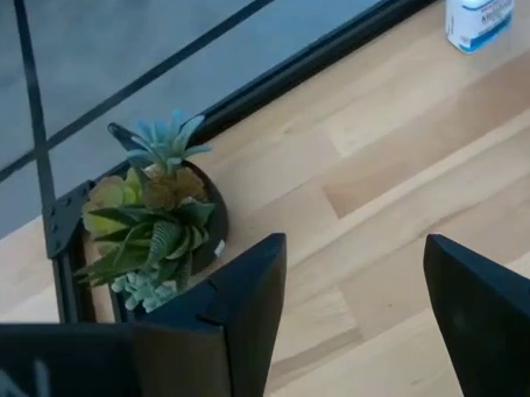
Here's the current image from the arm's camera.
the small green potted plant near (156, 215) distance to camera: 254 millimetres
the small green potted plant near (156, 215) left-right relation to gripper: left
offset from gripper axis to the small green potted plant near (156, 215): left: 122 millimetres, down: 47 millimetres
